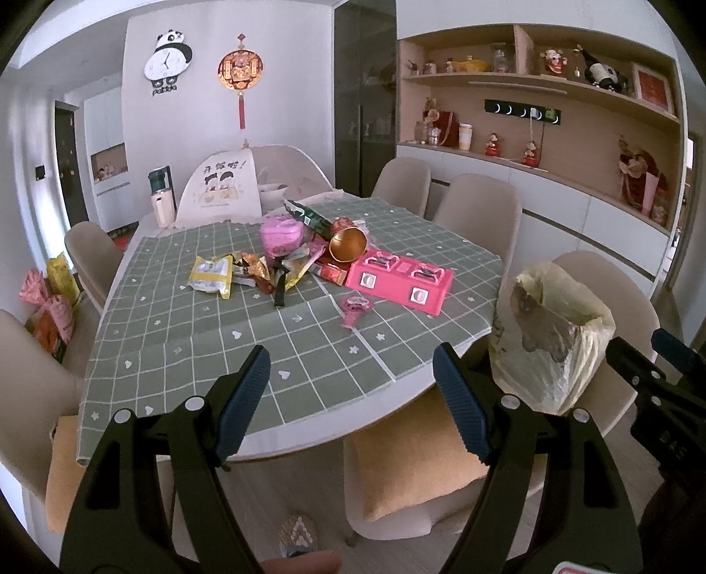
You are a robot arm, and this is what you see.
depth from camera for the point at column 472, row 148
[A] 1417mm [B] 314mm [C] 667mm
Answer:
A
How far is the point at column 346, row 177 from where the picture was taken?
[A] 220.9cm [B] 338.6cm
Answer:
A
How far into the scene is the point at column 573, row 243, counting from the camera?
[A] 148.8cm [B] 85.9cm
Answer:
B
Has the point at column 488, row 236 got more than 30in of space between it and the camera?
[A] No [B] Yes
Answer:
B
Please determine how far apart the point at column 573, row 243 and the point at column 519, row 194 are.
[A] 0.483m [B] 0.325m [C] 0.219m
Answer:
B
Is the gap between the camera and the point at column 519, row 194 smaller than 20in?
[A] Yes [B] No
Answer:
B
